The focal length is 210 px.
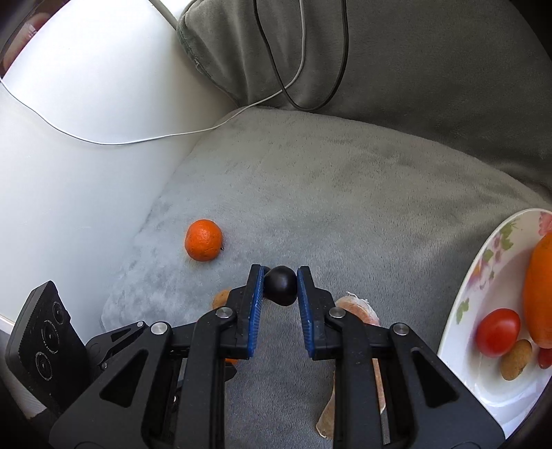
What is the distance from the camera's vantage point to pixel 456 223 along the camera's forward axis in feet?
0.38

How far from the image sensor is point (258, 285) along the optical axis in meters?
0.10

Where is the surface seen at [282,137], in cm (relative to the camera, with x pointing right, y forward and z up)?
(0.6, 23.5, 9.3)

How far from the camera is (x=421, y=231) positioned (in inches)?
5.02

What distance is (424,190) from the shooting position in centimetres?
13.7

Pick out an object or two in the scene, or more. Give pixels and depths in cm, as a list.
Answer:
- small dark round fruit [280, 285]: 11.8 cm

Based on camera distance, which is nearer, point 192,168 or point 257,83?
point 257,83

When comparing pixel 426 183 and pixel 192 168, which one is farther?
pixel 192 168

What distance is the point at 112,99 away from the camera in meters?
0.20

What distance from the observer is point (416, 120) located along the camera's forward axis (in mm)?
166

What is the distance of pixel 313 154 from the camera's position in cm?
20.3

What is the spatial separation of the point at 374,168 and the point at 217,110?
0.962ft

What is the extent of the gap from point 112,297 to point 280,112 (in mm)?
390

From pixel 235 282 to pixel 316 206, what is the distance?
96 mm

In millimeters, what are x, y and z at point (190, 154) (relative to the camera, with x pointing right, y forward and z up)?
(-142, 321, 106)

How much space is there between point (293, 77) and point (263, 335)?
274 millimetres

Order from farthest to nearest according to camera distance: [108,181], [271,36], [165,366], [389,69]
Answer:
1. [108,181]
2. [271,36]
3. [389,69]
4. [165,366]

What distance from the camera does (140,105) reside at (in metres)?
0.24
